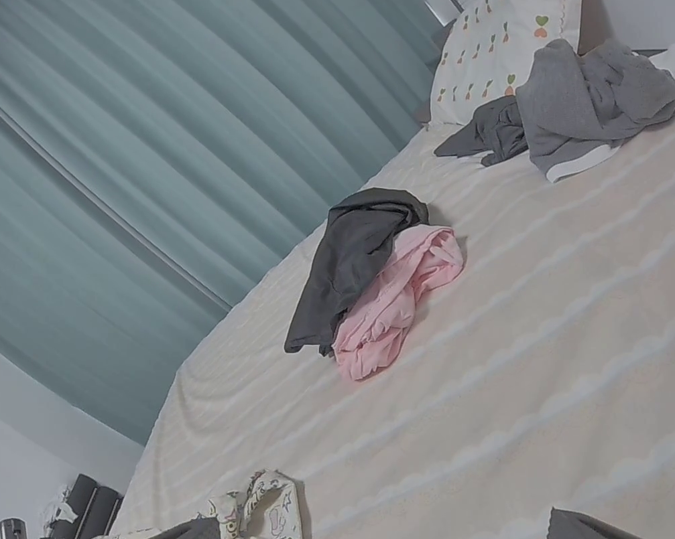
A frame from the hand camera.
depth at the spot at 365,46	1.442 metres
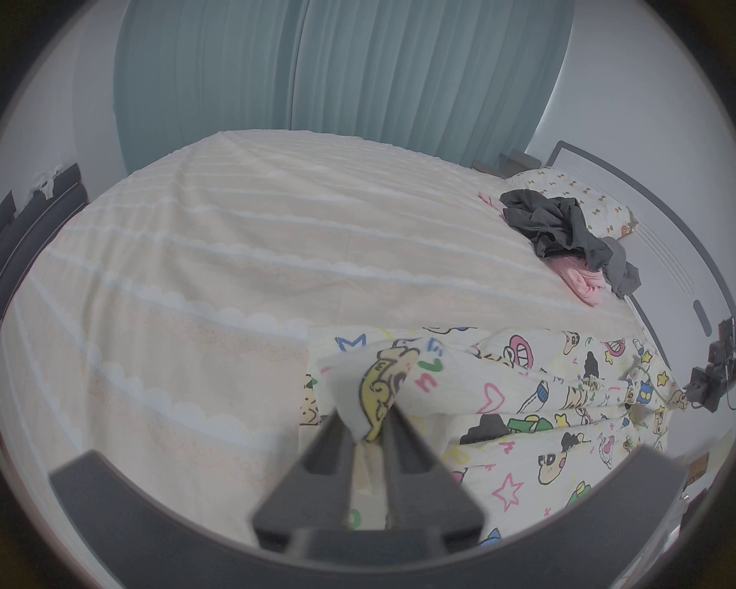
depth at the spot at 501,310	0.203 metres
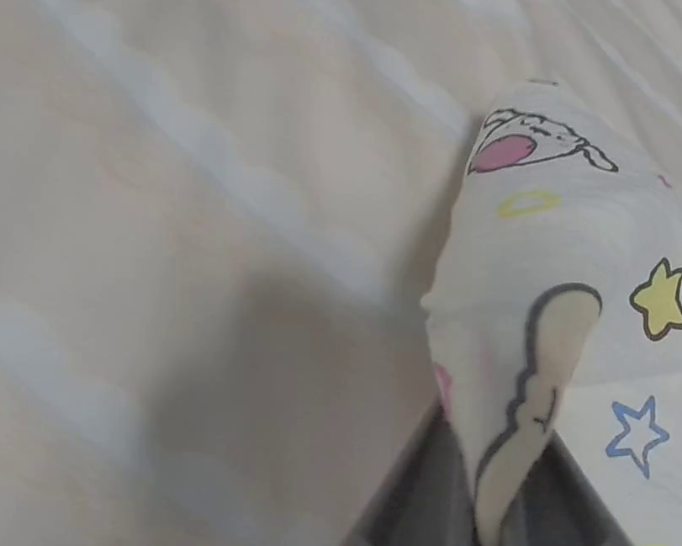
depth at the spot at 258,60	0.147 metres
